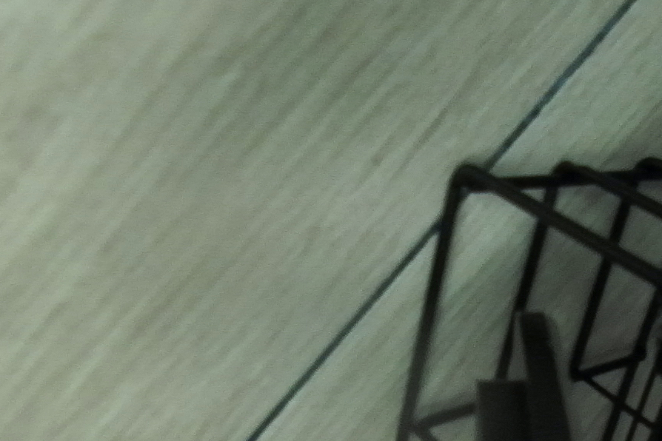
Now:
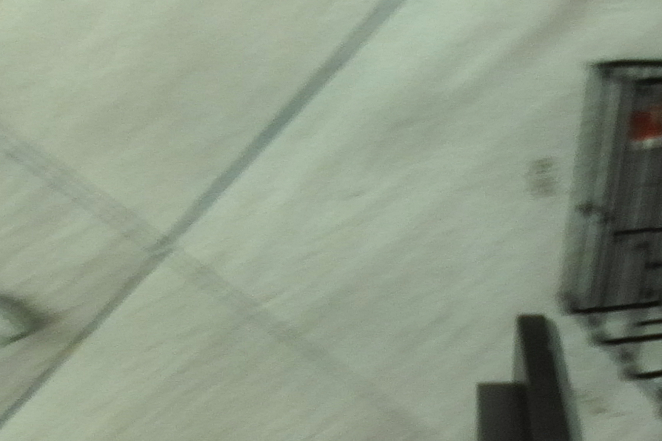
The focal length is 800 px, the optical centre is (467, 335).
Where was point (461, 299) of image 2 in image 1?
out of view
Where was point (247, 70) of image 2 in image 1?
[292, 261]
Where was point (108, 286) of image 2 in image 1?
out of view
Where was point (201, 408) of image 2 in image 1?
out of view
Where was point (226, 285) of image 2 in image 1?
out of view
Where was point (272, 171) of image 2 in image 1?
[318, 415]
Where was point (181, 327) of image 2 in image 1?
out of view
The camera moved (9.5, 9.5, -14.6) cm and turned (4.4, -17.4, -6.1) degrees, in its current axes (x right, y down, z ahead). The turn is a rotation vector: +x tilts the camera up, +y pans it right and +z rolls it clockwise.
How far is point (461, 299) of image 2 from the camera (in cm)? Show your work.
Match in image 1: out of view, so can't triangulate
Depth ≈ 37.8 cm
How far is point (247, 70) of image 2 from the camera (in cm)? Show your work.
Match in image 1: (292, 261)
Lens distortion: small
Corrected for the turn = (292, 261) rotated by (-4.4, 17.4, 6.1) degrees = (543, 319)
Shift in x = 543 - 247 = 296 px
Pixels from centre = 543 - 467 = 76 px
Depth = (focal length × move right - pixels from centre × move ahead) / shift = (800 × 9.5 - 76 × (-14.6)) / 296 = (7600 - (-1109.6)) / 296 = 8709.6 / 296 = 29.4 cm
